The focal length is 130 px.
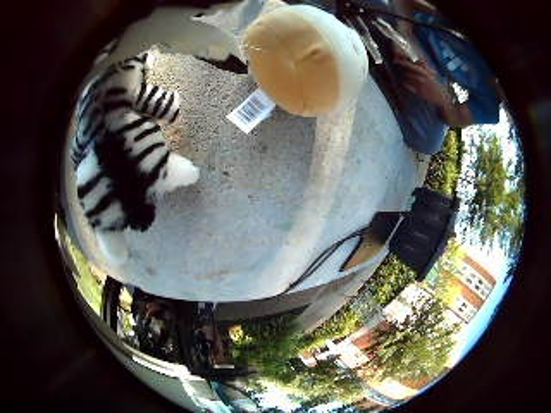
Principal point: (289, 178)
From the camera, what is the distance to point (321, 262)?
29.1cm

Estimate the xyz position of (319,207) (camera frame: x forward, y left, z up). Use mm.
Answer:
(223, -58, -30)

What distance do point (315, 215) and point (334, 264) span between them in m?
0.249

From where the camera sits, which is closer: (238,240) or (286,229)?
(238,240)

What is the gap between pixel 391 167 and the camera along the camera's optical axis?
31.8 centimetres

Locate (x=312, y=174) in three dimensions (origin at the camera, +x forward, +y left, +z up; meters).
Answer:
(0.192, -0.039, 0.024)

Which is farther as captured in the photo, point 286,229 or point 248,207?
point 286,229

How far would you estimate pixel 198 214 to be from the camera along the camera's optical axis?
0.452 feet

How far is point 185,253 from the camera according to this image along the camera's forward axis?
0.145 m

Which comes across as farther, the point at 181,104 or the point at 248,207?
the point at 248,207

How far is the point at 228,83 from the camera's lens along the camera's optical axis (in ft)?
0.339

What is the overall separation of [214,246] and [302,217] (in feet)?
0.473

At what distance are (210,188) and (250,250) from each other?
11.8 cm

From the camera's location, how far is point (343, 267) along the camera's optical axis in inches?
14.92

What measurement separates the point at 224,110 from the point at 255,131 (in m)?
0.041

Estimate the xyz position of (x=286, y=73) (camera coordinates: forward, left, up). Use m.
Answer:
(0.070, 0.000, 0.083)

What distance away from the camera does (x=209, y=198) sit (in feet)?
0.452

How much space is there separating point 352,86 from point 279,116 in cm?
8.8

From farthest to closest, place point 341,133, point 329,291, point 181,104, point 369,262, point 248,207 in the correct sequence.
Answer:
point 329,291, point 369,262, point 341,133, point 248,207, point 181,104

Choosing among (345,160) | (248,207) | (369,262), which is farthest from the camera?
(369,262)

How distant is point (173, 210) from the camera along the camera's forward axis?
4.76 inches

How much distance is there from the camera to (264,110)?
0.115m

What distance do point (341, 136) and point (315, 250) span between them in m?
0.237
